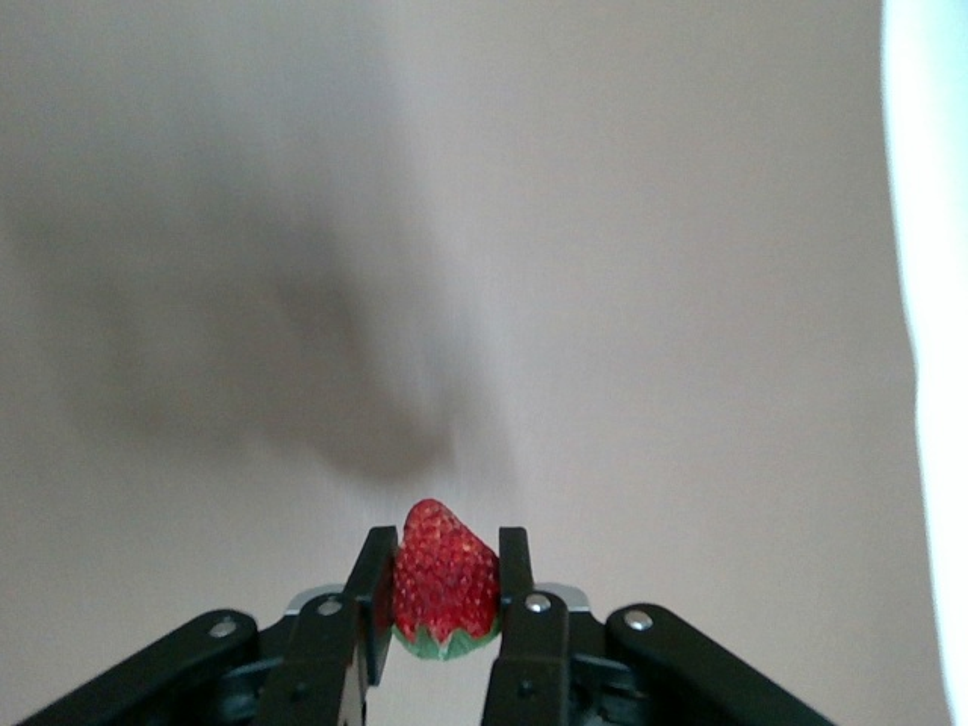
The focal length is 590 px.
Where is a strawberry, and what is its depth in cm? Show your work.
Pixel: (445, 570)
Edges: (446, 507), (446, 658)
Span in pixels = 658 - 507 = 151 px
Real span ~ 3.5 cm
Depth = focal length * real span / span in pixels = 590 * 3.5 / 151 = 13.7 cm
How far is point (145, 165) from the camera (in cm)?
17.5
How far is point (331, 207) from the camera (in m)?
0.190
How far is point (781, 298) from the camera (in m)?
0.232
